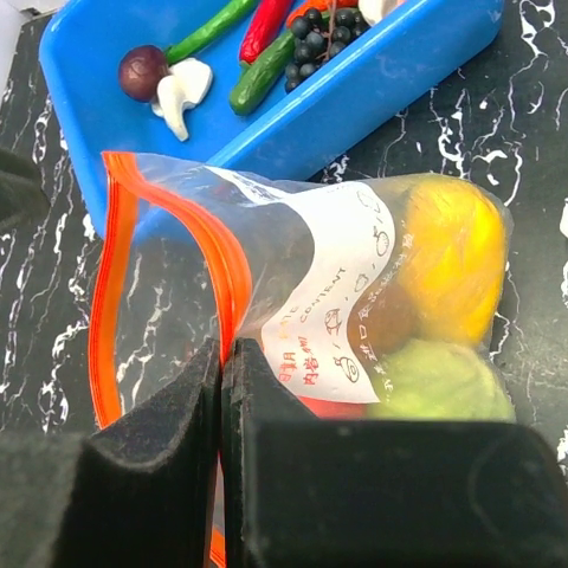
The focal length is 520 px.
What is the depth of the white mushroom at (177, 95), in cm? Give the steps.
Real span ≈ 4.6 cm
Edge pixels: (157, 86), (197, 104)
Span in pixels = √((197 − 157)² + (104 − 86)²) = 44 px
Distance from the camera = focal length × real span ÷ span in pixels = 520 × 4.6 ÷ 44 = 54.4 cm
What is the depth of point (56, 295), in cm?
62.0
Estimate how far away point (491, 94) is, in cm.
41.9
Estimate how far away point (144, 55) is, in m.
0.56
